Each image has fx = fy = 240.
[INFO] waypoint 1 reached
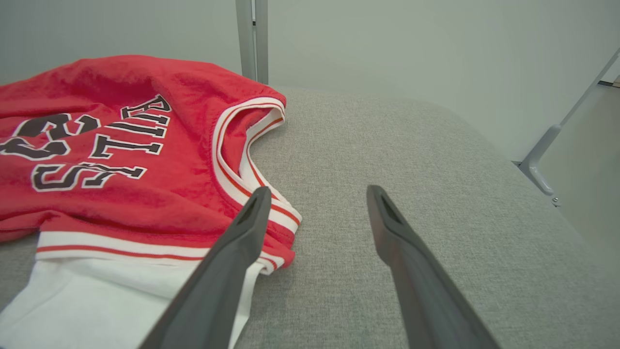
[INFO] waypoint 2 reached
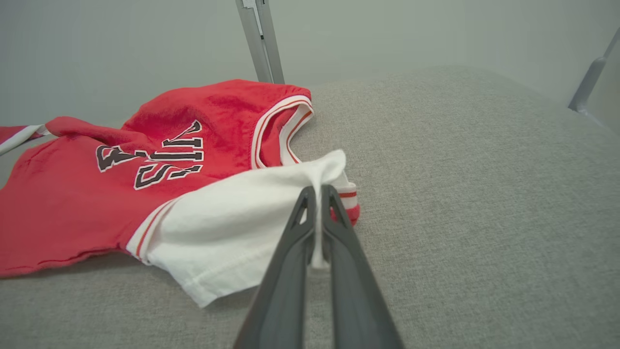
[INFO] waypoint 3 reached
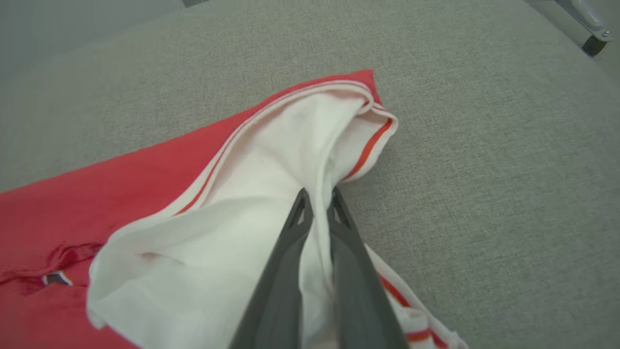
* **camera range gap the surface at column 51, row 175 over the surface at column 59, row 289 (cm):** 4.6
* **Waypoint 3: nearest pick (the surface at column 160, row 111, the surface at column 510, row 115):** surface at column 510, row 115
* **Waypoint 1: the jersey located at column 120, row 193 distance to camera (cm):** 17.2
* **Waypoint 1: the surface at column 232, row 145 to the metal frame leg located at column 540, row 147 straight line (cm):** 110.9
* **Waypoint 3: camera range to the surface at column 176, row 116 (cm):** 20.0
